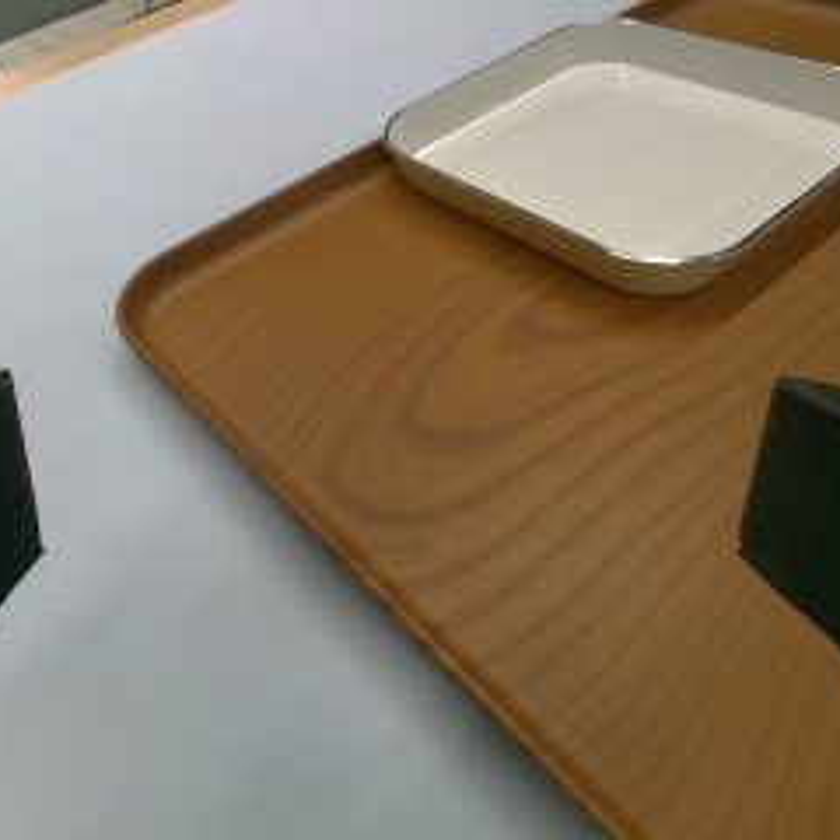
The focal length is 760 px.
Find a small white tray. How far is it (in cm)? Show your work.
Position in the image: (642, 138)
Edge pixels: (410, 106), (809, 195)
Span in the image = √((809 - 410)² + (195 - 106)²) = 409 px
Physical span ≈ 15.5 cm
Distance = focal length · physical span / span in the image = 760 · 15.5 / 409 = 28.8 cm
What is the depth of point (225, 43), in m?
0.443
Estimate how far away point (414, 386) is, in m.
0.232
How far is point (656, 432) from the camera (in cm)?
20.8
